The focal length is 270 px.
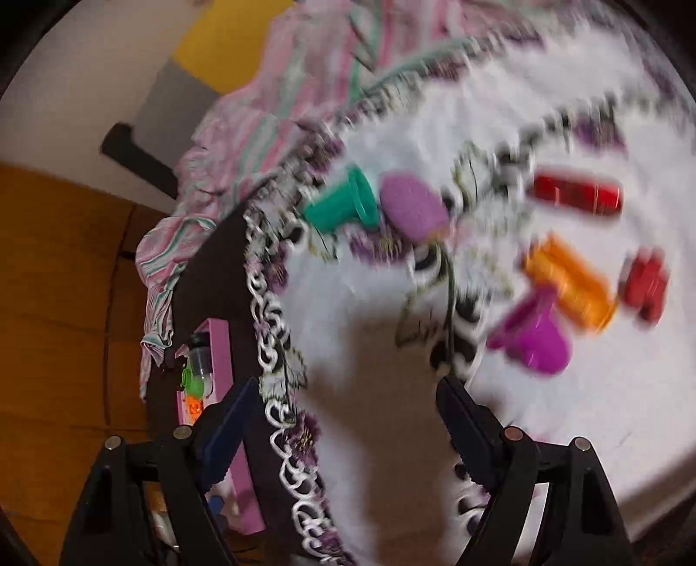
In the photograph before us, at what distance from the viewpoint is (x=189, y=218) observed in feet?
1.69

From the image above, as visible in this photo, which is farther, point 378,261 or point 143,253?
point 143,253

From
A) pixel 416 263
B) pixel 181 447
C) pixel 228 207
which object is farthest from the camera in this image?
pixel 228 207

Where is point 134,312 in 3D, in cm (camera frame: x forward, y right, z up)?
(92.4, -94.7, -3.6)

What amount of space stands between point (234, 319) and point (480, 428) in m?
0.34

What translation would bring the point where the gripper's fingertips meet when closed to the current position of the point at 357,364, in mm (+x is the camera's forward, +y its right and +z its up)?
(86, 8, -12)

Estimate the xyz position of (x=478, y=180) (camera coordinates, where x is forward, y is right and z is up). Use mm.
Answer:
(181, 107, 100)

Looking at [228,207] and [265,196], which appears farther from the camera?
[228,207]

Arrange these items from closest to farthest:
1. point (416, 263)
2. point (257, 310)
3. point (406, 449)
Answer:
point (406, 449) → point (416, 263) → point (257, 310)

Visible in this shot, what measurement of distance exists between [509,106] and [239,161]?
536 mm

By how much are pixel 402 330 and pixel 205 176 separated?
0.68 m

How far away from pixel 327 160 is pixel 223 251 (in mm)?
236

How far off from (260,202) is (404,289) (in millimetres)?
272

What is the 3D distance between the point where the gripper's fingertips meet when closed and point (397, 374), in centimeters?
7.5

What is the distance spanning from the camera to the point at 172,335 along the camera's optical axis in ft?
1.75

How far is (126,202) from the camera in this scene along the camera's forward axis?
1.04 m

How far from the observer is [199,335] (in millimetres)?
326

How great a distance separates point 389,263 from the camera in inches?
8.48

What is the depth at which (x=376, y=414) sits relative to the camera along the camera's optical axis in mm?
196

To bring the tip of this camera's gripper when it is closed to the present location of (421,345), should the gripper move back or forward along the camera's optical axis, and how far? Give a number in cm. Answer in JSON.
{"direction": "forward", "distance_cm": 5.7}

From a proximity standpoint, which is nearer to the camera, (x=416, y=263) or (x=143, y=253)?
(x=416, y=263)

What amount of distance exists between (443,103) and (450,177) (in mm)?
103

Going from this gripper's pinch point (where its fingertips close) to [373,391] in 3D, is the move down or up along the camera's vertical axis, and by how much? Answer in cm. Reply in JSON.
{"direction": "down", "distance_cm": 3.1}

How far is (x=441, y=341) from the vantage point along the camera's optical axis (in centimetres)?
17.8

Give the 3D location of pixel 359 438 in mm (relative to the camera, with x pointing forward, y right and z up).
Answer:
(200, 11, -109)

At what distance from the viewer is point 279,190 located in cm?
33.6

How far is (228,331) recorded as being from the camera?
349mm
